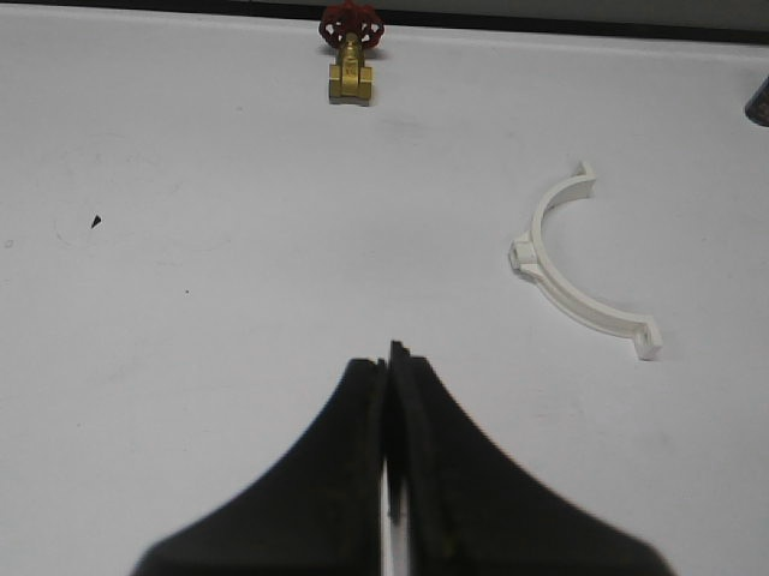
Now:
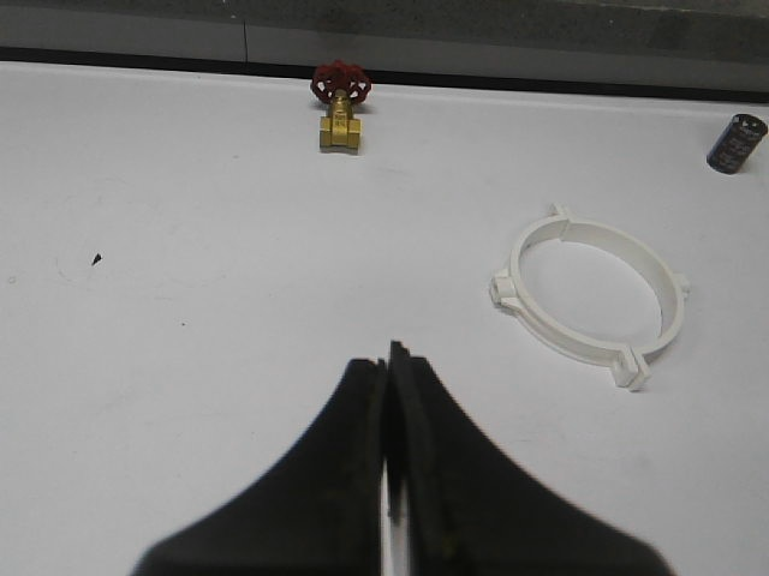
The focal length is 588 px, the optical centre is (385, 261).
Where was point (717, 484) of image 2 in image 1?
[740, 462]
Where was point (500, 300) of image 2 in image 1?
[519, 266]
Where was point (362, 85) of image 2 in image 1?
[374, 28]
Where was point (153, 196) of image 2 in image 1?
[153, 152]
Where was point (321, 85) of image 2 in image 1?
[330, 28]
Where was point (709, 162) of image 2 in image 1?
[747, 114]
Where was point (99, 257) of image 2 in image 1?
[98, 219]
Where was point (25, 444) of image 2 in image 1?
[29, 417]
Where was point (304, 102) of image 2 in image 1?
[312, 46]
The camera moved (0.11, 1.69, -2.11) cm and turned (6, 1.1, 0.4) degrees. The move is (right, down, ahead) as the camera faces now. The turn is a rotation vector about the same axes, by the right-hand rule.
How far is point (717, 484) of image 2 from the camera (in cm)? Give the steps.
Match in image 1: (740, 462)
Lens distortion: small
With the camera's turn undone = (740, 462) rotated by (-6, -1.1, -0.4) degrees = (741, 528)
Parallax in y = 528 - 484 = 44 px
Pixels from centre = 528 - 261 = 267 px
Depth = (focal length · move down - pixels from centre · move ahead) / parallax = (588 · 1.69 - 267 · (-2.11)) / 44 = (993.72 - (-563.37)) / 44 = 1557.09 / 44 = 35.4 cm
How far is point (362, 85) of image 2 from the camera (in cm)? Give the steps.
Match in image 1: (374, 28)
Lens distortion: small
With the camera's turn undone = (374, 28) rotated by (-6, -1.1, -0.4) degrees = (362, 97)
Parallax in y = 97 - 85 = 12 px
Pixels from centre = 97 - 261 = -164 px
Depth = (focal length · move down - pixels from centre · move ahead) / parallax = (588 · 1.69 - (-164) · (-2.11)) / 12 = (993.72 - 346.04) / 12 = 647.68 / 12 = 54.0 cm
